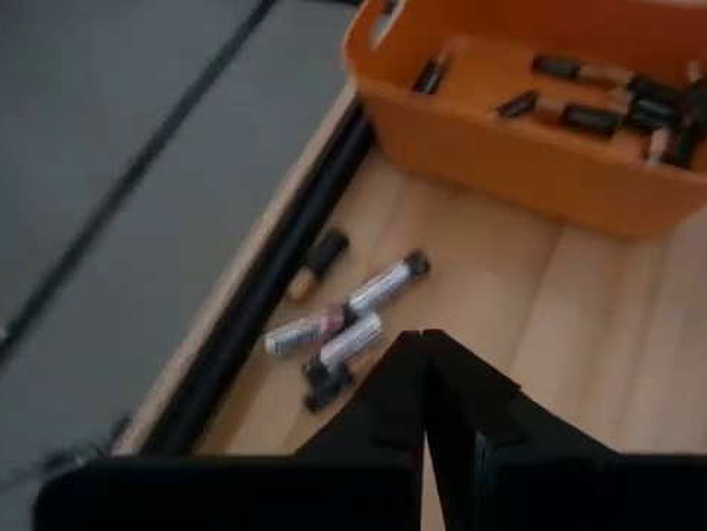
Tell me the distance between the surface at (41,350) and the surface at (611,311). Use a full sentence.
A straight line from the surface at (41,350) to the surface at (611,311) would be 142.8 centimetres long.
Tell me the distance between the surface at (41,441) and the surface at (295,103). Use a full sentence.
A straight line from the surface at (41,441) to the surface at (295,103) would be 113.6 centimetres long.
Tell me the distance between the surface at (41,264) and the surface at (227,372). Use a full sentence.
A straight line from the surface at (41,264) to the surface at (227,372) would be 142.0 centimetres long.
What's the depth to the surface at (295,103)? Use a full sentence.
From the viewpoint of this photo, the surface at (295,103) is 148.7 centimetres away.
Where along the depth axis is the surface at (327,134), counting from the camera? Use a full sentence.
Measured from the camera, the surface at (327,134) is 30.5 centimetres away.
